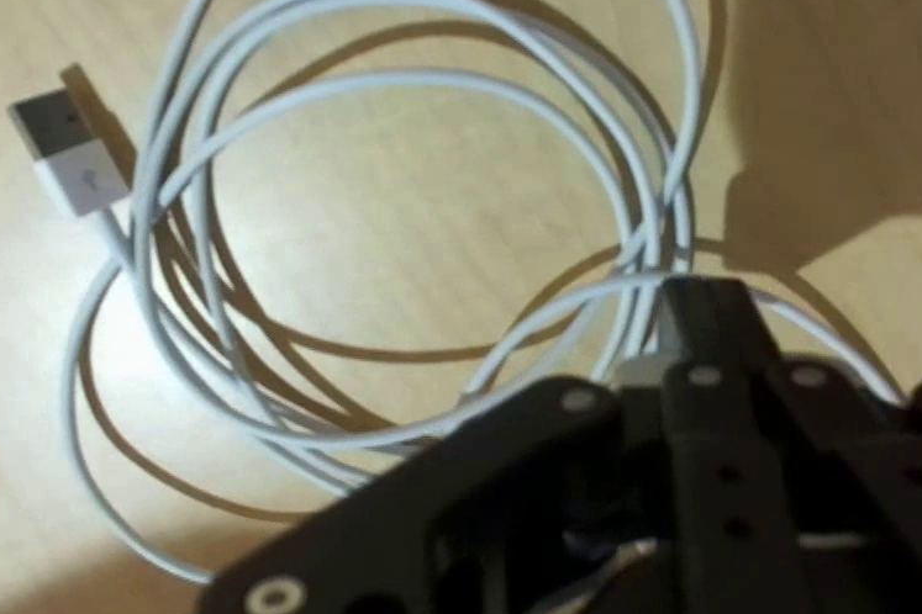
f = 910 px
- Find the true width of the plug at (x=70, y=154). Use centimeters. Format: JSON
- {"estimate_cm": 1.3}
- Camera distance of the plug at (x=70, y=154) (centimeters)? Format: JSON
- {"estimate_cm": 18.6}
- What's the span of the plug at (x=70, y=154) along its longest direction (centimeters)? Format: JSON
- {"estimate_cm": 2.6}
